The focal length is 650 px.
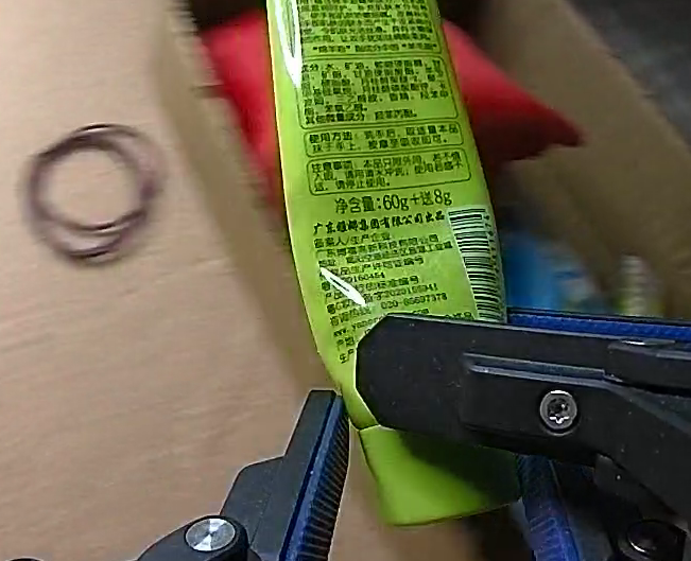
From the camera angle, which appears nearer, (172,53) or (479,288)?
(479,288)

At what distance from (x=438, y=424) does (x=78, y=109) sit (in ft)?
0.71

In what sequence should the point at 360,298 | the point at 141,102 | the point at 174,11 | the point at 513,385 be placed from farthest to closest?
the point at 141,102, the point at 174,11, the point at 360,298, the point at 513,385

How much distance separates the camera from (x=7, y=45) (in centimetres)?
24.9

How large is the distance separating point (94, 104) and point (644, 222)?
0.773 ft

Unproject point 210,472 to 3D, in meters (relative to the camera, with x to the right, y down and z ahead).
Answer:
(-0.044, 0.061, 0.200)

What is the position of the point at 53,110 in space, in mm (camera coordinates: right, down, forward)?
(-120, -66, 241)

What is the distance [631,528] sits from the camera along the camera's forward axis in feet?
0.25

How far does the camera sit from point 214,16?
8.98 inches

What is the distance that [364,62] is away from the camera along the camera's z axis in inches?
4.99

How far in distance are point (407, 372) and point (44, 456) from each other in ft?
0.48

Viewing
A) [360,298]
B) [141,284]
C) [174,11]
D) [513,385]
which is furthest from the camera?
[141,284]

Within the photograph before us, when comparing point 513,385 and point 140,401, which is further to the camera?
point 140,401

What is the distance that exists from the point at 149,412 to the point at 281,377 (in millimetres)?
46

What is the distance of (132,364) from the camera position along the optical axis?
208 mm

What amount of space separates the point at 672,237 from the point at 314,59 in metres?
0.19

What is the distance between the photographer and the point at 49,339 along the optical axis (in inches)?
8.04

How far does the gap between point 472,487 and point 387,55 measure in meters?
0.09

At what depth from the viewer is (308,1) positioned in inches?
5.10

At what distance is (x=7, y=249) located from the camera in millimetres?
213

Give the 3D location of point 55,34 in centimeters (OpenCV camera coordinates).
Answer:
(-13.2, -10.6, 25.8)

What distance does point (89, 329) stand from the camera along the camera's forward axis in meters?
0.21
